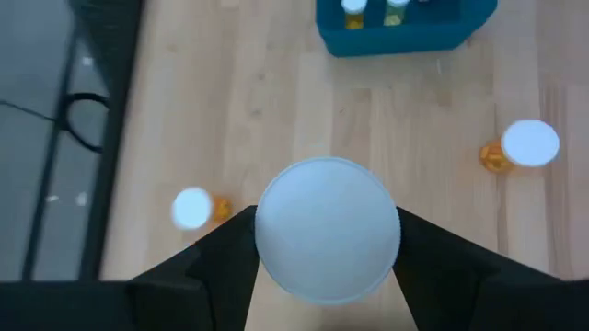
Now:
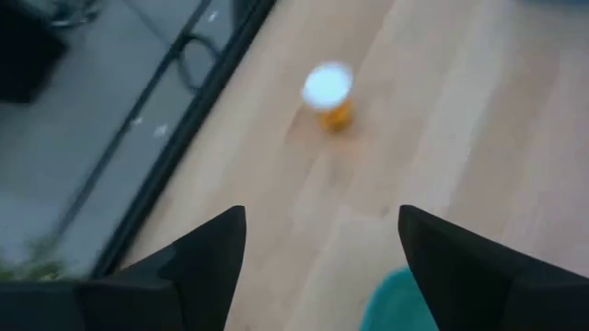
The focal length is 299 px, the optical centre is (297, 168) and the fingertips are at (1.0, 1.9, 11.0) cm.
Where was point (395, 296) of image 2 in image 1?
out of view
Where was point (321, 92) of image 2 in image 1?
[187, 217]
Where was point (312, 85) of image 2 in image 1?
[179, 209]
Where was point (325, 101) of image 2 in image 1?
[194, 225]
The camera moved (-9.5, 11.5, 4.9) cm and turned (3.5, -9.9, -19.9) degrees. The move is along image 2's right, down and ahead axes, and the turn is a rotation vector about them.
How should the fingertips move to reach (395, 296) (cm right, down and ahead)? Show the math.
In image 1: out of view, so can't triangulate
Depth: about 21.0 cm
Right of the camera: about 7.0 cm
Down from the camera: about 9.1 cm
Offset = (right, down, depth) - fingertips = (7.0, 9.1, 21.0) - (1.0, 1.9, 11.0) = (6.0, 7.2, 10.0) cm
Would the fingertips close on that exact spot? no
